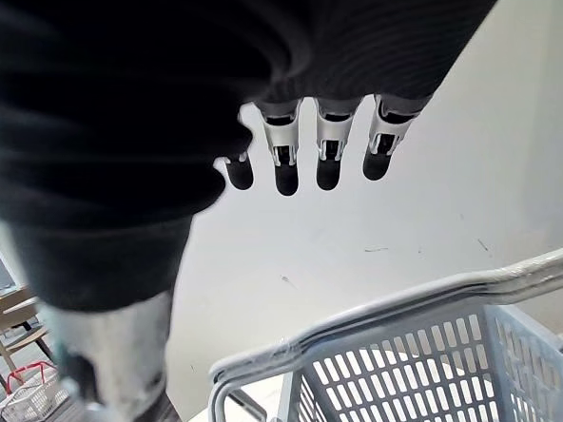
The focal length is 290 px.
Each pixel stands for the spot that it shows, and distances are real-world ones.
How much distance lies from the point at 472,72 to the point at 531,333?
0.40 m

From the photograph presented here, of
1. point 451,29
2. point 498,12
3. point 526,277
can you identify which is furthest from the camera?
point 498,12

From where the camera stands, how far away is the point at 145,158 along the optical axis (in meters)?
0.05

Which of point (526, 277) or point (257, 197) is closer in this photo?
point (526, 277)

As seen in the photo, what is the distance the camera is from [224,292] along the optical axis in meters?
0.67

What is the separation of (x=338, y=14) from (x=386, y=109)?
0.08 m

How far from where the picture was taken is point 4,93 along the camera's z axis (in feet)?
0.14

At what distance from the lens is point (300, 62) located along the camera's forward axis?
65mm

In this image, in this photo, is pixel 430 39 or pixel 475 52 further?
pixel 475 52

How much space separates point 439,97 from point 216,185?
1.737 ft

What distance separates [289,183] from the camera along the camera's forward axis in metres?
0.19

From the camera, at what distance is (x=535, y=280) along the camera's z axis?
17.2 cm

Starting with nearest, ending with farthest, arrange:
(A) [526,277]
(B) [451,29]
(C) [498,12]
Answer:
(B) [451,29], (A) [526,277], (C) [498,12]

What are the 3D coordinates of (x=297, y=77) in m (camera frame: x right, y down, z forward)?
(0.004, -0.032, 0.072)

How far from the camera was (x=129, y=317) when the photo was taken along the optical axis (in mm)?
68

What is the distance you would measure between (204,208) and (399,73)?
5.8 centimetres

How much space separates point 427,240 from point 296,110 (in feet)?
1.58

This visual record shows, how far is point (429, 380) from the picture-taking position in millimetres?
363

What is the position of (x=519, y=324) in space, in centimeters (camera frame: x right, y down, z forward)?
(23.3, 11.1, 27.4)

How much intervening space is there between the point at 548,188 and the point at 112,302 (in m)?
0.62

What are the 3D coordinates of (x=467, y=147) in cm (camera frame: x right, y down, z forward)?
(31.0, -10.5, 48.5)

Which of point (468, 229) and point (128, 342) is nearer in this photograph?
point (128, 342)

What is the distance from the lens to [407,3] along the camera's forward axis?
56 millimetres
